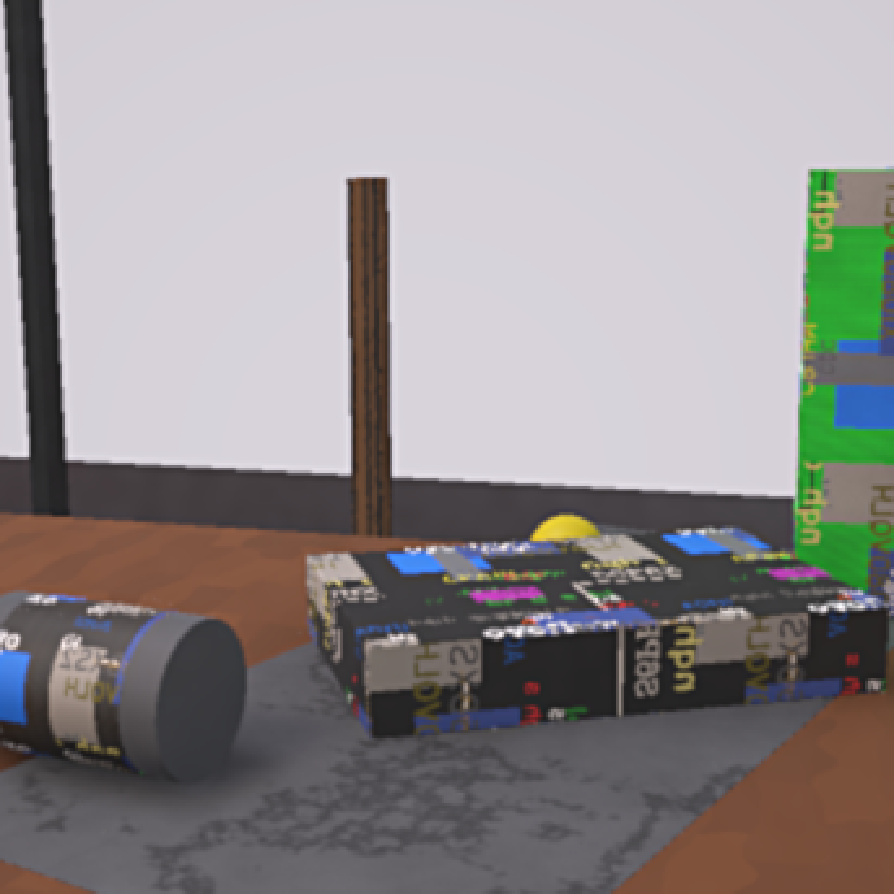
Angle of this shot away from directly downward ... 80 degrees
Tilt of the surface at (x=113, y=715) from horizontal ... 88 degrees
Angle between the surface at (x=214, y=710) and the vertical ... 0 degrees
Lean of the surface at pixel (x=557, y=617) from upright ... 89 degrees
